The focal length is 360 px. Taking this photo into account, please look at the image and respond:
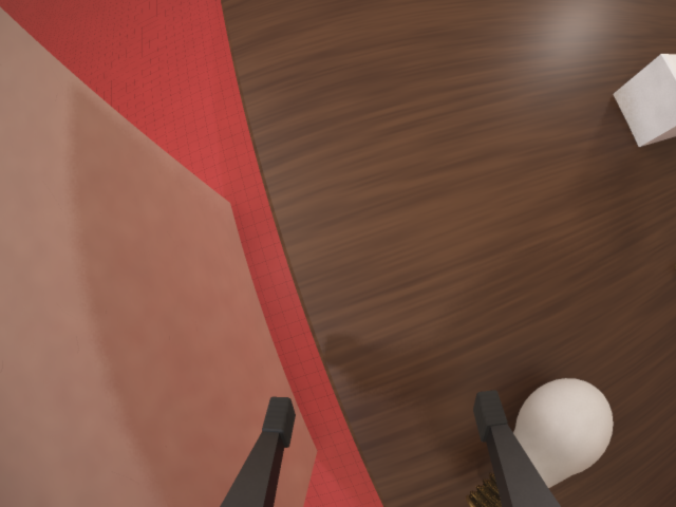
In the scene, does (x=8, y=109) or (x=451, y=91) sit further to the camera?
(x=8, y=109)

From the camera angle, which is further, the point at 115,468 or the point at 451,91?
the point at 115,468

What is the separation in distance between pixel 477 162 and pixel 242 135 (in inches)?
44.52

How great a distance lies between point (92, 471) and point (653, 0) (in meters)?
0.691

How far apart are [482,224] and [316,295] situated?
0.286 feet

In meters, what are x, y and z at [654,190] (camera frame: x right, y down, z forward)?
(0.199, -0.041, 0.162)

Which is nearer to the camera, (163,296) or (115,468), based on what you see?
(115,468)

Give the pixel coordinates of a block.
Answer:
(673, 97)

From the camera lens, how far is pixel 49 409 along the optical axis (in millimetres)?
226

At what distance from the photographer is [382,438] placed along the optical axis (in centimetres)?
15.5

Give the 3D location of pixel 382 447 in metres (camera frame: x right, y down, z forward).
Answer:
(0.020, 0.093, 0.155)

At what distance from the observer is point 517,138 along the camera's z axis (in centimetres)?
17.0

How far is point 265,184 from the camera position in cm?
17.4

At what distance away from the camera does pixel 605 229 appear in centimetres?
16.1

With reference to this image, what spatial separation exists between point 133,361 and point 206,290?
330 mm

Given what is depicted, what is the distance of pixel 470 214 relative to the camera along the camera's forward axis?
16.6cm

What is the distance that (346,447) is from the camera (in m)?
1.022

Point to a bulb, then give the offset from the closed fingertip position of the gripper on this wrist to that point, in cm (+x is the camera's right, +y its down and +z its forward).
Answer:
(557,434), offset (7.0, 1.8, -1.1)

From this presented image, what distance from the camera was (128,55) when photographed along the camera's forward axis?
1.254 metres
